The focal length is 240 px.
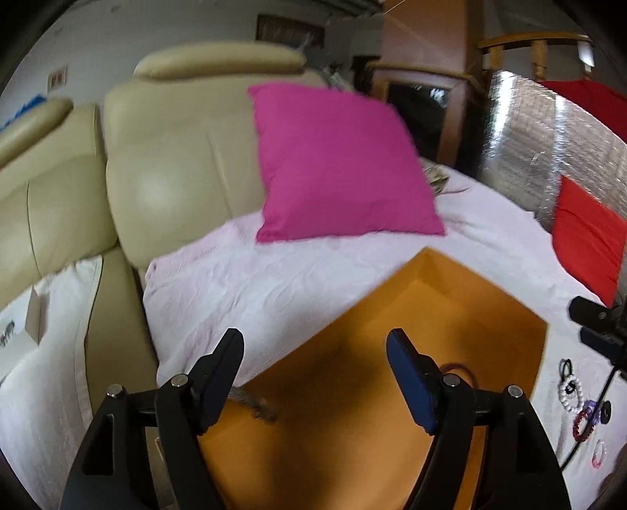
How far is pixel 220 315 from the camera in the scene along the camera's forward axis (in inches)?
11.56

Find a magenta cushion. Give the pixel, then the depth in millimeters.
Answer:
(336,165), 390 millimeters

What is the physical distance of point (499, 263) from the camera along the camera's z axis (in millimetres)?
406

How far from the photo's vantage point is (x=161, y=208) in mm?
383

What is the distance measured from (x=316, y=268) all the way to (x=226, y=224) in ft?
0.649

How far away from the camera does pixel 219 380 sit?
77 millimetres

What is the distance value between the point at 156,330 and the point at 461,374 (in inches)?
16.53

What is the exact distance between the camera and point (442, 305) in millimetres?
293

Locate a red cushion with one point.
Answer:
[588, 235]

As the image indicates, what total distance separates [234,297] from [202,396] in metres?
0.262

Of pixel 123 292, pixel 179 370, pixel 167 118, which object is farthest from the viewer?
pixel 167 118

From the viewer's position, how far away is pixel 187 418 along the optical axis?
0.172 ft

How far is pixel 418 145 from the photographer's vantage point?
32.27 inches

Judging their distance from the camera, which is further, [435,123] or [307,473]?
[435,123]

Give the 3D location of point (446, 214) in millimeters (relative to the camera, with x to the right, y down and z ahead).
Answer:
(349, -141, 545)

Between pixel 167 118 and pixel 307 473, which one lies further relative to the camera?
pixel 167 118

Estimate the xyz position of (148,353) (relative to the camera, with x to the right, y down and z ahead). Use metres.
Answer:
(-0.234, 0.121, 0.270)

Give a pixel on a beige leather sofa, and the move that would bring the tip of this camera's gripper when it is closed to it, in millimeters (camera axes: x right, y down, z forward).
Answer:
(156, 157), offset (-314, -261, 243)

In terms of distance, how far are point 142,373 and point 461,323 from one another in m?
0.423

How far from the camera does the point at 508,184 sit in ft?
2.402

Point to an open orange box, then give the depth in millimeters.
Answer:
(489, 306), 245 millimeters
